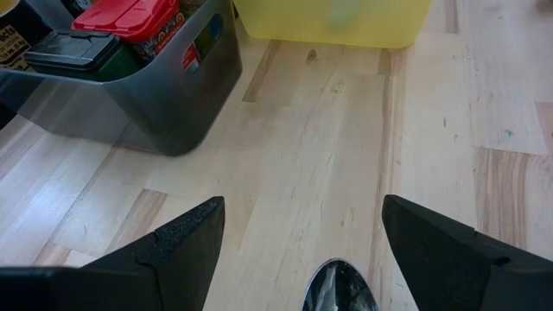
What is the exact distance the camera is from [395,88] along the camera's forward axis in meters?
0.225

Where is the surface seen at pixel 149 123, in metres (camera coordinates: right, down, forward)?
(-0.086, -0.024, 0.187)

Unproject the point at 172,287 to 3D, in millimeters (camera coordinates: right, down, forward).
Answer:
(-25, 31, 66)

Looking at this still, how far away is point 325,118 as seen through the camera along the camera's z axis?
217 millimetres

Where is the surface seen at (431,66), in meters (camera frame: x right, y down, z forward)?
(0.128, -0.078, 0.234)

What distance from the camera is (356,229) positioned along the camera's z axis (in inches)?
6.53

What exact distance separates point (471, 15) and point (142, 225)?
0.339 metres

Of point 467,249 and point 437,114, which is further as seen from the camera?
point 437,114

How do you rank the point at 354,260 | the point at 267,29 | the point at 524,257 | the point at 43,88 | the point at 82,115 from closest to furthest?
the point at 524,257 → the point at 354,260 → the point at 43,88 → the point at 82,115 → the point at 267,29

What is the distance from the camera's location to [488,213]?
6.30 inches

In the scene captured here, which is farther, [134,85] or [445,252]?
[134,85]

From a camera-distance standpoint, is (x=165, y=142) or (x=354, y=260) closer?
(x=354, y=260)

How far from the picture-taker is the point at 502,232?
0.153m

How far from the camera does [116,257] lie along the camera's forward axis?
0.062 meters

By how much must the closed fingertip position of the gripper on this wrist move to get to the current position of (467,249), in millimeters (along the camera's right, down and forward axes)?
(34, 2, -45)

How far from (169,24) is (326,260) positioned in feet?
0.583

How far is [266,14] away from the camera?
0.263 m

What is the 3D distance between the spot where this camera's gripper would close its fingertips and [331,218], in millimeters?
68

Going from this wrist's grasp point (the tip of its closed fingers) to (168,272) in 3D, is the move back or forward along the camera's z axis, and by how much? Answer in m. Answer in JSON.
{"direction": "back", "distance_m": 0.045}

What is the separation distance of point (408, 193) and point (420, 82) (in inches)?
4.06

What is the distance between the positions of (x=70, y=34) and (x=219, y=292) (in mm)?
184

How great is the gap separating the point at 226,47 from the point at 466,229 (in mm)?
211

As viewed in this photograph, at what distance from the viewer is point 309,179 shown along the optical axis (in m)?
0.189

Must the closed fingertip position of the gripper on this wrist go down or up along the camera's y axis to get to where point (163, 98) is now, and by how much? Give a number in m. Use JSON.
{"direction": "up", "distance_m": 0.058}

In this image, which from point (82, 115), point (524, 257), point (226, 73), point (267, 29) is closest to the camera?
point (524, 257)

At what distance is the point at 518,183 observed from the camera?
0.551ft

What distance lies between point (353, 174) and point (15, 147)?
0.967ft
